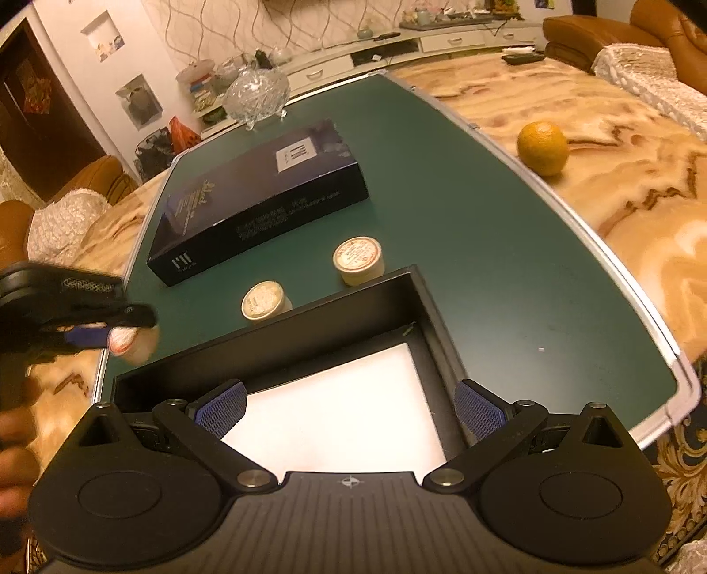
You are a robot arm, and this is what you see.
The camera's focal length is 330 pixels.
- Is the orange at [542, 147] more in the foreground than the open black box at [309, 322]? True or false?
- false
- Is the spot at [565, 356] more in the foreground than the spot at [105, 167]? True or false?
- true
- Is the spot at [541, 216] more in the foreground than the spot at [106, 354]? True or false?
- true
